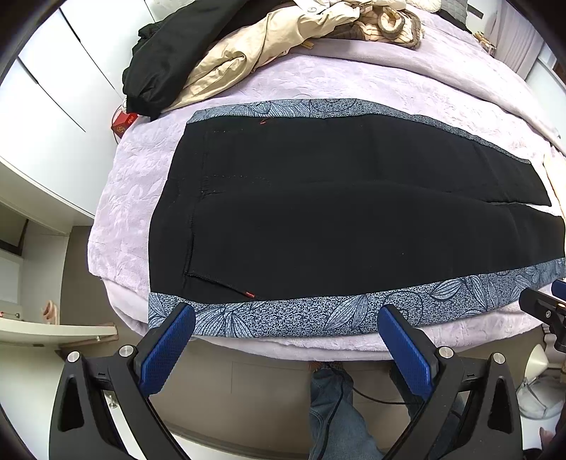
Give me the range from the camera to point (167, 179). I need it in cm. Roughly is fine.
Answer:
27 cm
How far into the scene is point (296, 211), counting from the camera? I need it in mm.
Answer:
244 mm
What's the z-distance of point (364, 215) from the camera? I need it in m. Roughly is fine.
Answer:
0.23 m
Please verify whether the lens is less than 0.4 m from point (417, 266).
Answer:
yes
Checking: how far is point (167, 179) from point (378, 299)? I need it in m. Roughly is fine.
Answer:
0.31 m
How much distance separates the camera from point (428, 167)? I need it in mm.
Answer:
246 mm
